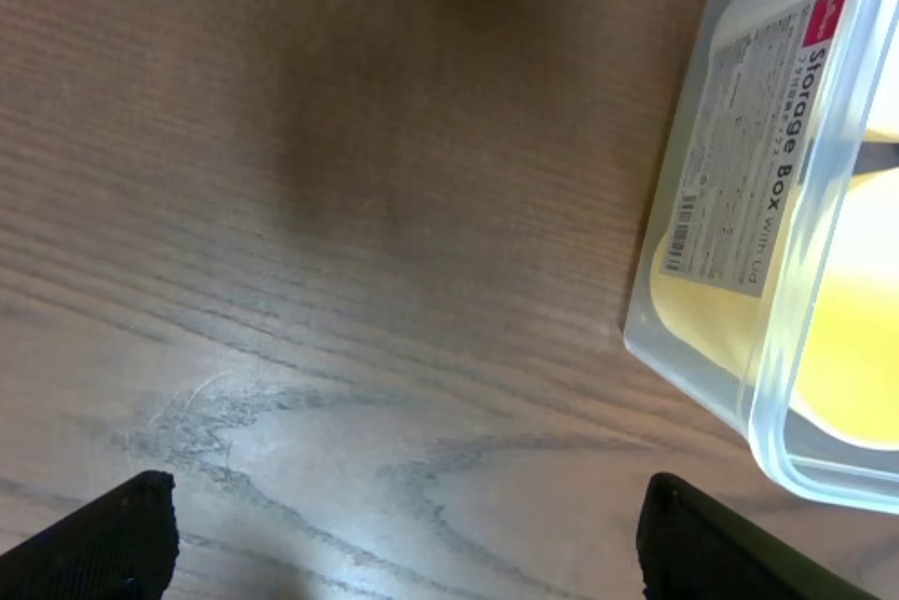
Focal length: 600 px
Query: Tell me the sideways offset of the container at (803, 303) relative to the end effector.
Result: right: 3.7 inches
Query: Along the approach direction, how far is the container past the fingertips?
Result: ~2.1 inches
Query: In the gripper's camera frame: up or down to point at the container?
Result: up
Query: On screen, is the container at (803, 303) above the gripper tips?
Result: yes
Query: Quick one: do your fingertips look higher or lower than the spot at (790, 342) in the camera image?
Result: lower
